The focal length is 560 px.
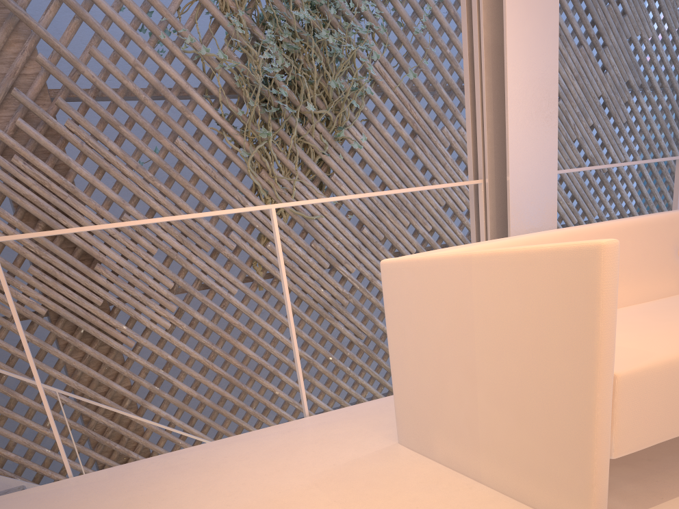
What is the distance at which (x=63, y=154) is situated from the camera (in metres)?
2.49

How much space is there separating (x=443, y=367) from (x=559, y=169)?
330 centimetres

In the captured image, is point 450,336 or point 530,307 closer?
point 530,307

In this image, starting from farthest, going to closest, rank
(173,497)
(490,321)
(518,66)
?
(518,66), (173,497), (490,321)

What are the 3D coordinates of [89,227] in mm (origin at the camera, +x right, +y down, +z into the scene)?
(-494, -47, 1215)

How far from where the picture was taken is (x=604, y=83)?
4126mm

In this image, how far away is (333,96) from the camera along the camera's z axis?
313 cm

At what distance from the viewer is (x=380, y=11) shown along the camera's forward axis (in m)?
3.22

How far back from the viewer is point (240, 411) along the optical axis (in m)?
4.22

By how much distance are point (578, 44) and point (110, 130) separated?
2.88 metres

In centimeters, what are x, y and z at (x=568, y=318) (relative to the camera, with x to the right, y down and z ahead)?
(26, 7, 68)

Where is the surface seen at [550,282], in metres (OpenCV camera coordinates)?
(0.25, 0.03, 0.70)

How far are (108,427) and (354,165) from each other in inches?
68.9

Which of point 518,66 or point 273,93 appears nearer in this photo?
point 518,66

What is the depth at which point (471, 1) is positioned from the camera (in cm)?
162

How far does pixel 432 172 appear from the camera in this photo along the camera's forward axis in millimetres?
3421

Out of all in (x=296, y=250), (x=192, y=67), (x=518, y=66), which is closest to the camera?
(x=518, y=66)

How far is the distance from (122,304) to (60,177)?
504 mm

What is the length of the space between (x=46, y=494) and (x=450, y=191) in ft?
9.24

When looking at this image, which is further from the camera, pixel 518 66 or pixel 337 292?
pixel 337 292

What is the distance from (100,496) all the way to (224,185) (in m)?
1.95

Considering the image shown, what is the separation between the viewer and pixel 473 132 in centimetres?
165

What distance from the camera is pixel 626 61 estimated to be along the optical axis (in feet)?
13.9
